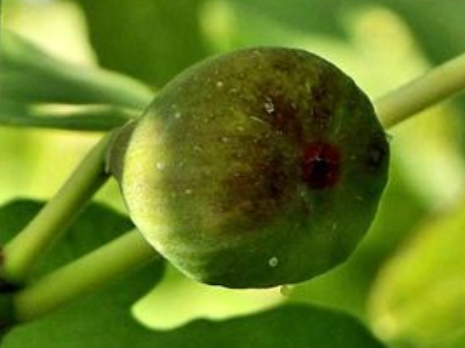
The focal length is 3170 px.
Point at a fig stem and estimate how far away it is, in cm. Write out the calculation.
Position in the image: (58, 213)
Opposite edges: (4, 281), (129, 124)
Apparent span = sqrt((129 - 4)^2 + (281 - 124)^2) = 201 px
Actual span ≈ 3.1 cm
Distance = focal length * actual span / apparent span = 3170 * 3.1 / 201 = 48.9 cm
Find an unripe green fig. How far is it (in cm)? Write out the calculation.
Position in the image: (255, 169)
Opposite edges: (122, 190), (387, 145)
Apparent span = sqrt((387 - 122)^2 + (190 - 145)^2) = 269 px
Actual span ≈ 3.8 cm
Distance = focal length * actual span / apparent span = 3170 * 3.8 / 269 = 44.8 cm
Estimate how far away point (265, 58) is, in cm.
44.8
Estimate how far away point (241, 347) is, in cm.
57.0
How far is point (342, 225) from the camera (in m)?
0.45
